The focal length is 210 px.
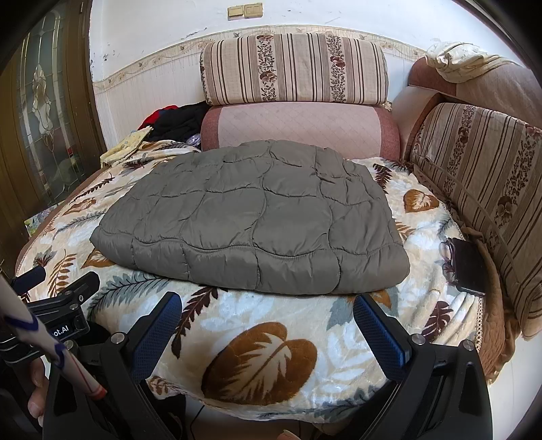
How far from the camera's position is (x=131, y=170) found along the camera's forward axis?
686mm

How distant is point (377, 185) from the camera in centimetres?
35.6

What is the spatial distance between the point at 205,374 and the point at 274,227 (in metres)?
0.208

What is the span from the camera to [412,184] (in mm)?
521

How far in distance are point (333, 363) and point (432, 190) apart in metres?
0.591

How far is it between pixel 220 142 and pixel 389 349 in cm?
82.3

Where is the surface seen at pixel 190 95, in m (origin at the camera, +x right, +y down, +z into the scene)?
(-0.411, -0.731, 0.872)

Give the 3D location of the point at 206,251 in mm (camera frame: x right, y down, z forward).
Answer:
(-77, 22, 255)

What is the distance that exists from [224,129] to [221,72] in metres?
0.253

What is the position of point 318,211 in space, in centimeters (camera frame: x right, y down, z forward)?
(7.2, -3.1, 28.6)

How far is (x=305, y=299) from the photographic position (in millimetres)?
275

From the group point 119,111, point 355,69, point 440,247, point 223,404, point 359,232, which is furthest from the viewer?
point 119,111

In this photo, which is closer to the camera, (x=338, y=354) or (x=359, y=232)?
(x=338, y=354)

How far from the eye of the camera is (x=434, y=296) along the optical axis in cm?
22.3

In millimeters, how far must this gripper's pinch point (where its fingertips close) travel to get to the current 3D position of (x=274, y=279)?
123

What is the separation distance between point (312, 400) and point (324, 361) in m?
0.053

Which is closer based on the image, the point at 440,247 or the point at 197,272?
the point at 197,272

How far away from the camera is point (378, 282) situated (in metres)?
0.238

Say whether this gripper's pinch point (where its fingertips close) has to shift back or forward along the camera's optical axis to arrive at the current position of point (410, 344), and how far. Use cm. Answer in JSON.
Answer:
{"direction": "back", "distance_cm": 7.1}

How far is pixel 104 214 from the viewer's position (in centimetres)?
46.6

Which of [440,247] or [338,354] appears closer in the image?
[338,354]

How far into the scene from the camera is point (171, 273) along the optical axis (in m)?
0.277

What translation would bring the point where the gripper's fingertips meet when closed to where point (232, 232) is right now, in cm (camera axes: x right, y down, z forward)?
(-4.6, -3.8, 13.1)

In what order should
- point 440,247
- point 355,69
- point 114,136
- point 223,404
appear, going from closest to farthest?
point 223,404 < point 440,247 < point 355,69 < point 114,136

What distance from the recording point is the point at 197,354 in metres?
0.220

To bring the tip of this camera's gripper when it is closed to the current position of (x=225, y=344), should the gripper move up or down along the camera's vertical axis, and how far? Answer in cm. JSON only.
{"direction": "down", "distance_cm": 10.2}

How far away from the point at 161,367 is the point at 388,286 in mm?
328
